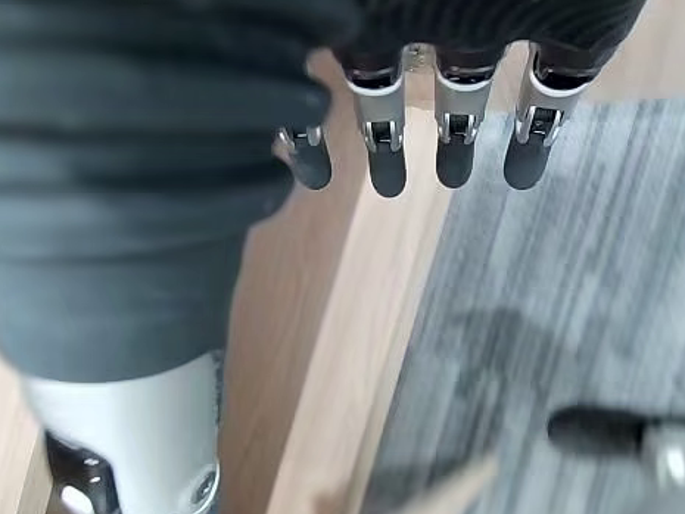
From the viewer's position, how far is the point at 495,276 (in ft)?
2.09

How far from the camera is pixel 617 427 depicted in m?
0.54

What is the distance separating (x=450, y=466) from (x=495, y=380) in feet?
0.44

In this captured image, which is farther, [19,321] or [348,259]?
[348,259]

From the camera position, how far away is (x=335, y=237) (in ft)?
2.19

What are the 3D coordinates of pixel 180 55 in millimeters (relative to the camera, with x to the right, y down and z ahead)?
(-15, -19, 46)

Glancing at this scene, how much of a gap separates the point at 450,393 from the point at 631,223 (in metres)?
0.32

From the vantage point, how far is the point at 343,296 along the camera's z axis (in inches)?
25.47

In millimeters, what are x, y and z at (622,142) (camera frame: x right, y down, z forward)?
(367, -150, 602)

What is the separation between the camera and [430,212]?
63.8 cm

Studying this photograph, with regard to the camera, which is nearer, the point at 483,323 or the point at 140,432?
the point at 140,432

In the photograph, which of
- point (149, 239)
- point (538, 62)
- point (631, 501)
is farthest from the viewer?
point (631, 501)

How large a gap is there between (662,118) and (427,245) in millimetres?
336

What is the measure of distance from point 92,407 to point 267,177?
0.04 meters

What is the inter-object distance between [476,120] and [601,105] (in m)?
0.56

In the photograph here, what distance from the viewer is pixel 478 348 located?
0.63m

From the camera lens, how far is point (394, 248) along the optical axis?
0.64 metres

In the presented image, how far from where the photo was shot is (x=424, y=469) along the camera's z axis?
623 mm

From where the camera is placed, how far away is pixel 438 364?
645 millimetres

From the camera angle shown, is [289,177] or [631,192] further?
[631,192]

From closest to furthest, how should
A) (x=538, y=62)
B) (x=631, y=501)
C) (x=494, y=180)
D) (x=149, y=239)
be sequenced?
(x=149, y=239), (x=538, y=62), (x=631, y=501), (x=494, y=180)

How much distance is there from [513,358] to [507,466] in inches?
5.49

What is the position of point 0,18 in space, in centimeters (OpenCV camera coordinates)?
(-2.7, -1.9, 3.9)
